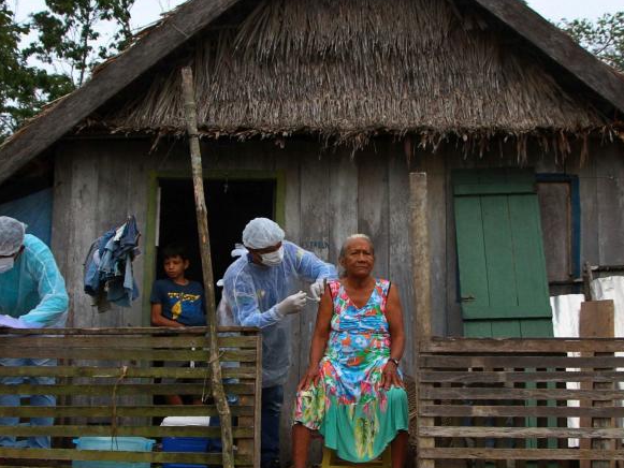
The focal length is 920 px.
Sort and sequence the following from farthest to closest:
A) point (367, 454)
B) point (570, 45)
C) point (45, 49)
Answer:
point (45, 49) > point (570, 45) > point (367, 454)

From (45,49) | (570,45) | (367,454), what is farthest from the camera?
(45,49)

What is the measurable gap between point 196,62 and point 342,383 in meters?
3.13

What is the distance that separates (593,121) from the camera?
6843 millimetres

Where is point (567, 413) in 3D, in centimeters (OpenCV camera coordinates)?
(146, 103, 516)

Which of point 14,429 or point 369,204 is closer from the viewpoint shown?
point 14,429

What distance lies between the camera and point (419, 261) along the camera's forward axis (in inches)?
205

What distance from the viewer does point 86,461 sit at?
5624 millimetres

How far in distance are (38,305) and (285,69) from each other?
265 cm

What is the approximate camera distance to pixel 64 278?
7.24m

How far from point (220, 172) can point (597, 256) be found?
2.99 meters

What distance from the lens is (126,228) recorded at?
654 centimetres

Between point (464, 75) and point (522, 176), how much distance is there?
0.90 m

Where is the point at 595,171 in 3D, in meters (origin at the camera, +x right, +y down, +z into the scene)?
(2.21, -0.49, 7.12)

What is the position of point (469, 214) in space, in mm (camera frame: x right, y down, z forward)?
(1210, -153, 7018)

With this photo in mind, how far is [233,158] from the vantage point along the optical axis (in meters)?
7.30

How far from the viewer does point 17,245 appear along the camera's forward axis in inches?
231

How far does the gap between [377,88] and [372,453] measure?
304 centimetres

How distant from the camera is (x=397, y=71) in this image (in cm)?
719

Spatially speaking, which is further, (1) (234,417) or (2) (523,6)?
(2) (523,6)

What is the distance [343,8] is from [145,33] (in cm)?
156

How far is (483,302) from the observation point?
6776mm
